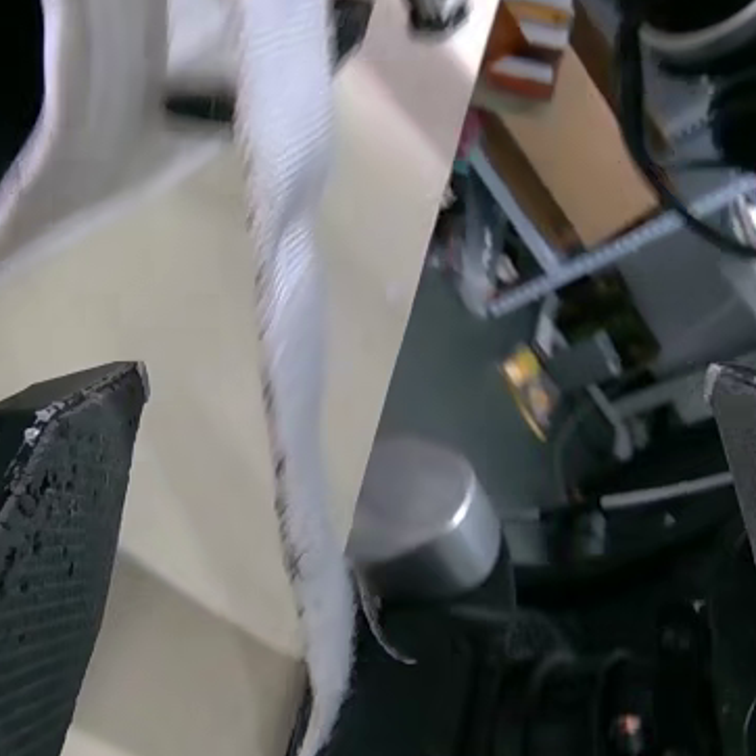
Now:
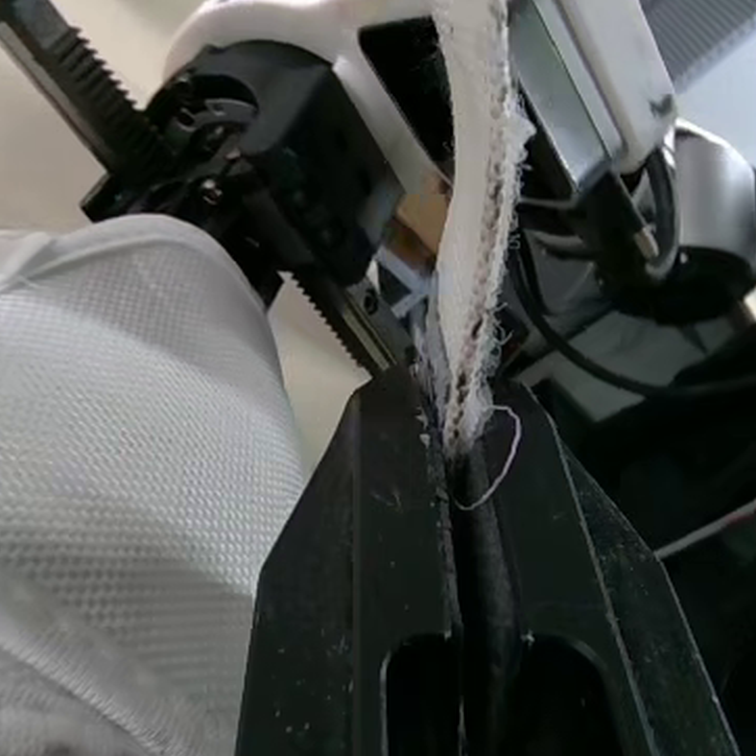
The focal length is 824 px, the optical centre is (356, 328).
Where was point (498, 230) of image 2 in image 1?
moved
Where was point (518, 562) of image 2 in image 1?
on the gripper
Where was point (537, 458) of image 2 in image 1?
on the gripper
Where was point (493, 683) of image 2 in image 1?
on the gripper
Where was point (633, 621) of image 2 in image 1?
on the gripper
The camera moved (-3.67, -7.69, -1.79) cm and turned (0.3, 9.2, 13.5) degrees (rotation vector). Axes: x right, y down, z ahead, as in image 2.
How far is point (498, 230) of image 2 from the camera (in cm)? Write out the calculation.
Match in image 1: it moved, so can't triangulate
Depth by eye ≈ 7.2 cm
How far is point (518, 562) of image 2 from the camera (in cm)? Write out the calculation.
Match in image 1: it moves with the camera, so can't triangulate
Depth by eye ≈ 6.2 cm
